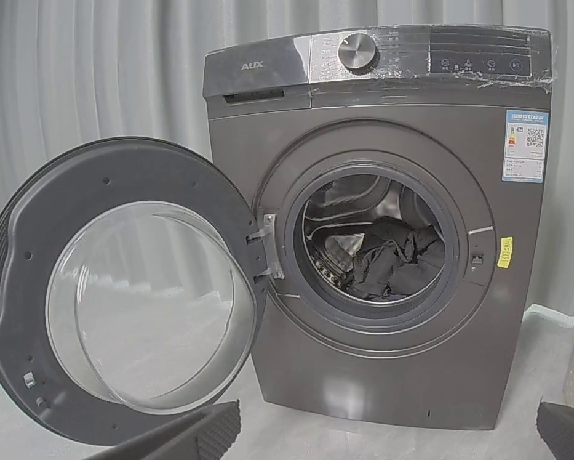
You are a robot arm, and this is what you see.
closer: pixel (467,382) or pixel (322,258):
pixel (467,382)
measured distance pixel (467,382) to pixel (237,311):
0.47 meters
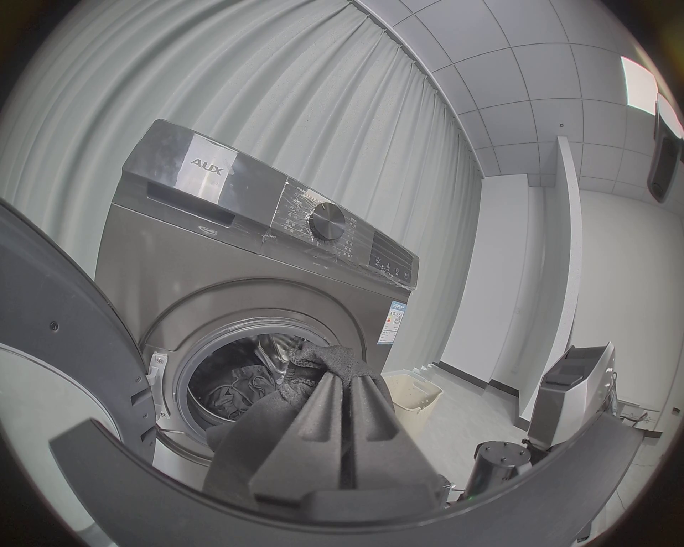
closer: pixel (240,251) or pixel (322,141):
pixel (240,251)
measured distance pixel (464,307) to pixel (240,251):
2.63 meters
